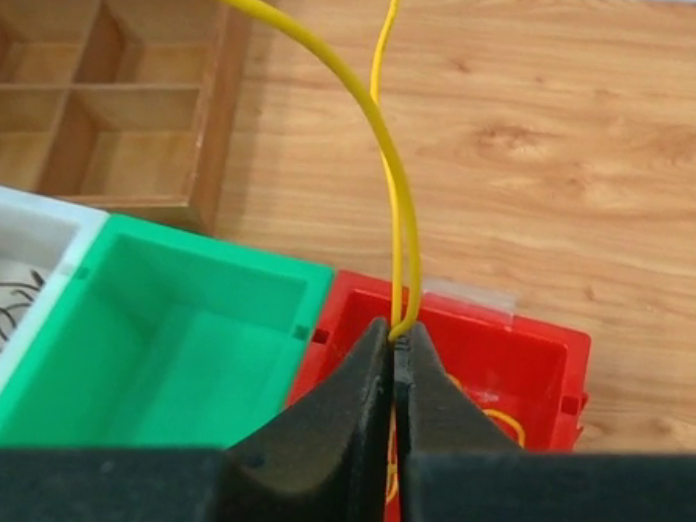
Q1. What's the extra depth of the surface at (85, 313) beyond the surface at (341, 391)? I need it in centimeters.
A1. 23.2

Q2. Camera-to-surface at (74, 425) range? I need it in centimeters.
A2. 34.9

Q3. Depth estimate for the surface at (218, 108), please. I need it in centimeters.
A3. 43.9

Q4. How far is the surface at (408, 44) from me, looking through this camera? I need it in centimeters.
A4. 49.4

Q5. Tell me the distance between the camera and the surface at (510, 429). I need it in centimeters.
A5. 34.2

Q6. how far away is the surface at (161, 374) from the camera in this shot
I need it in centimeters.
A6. 38.7

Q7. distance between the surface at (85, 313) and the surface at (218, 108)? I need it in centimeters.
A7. 16.5

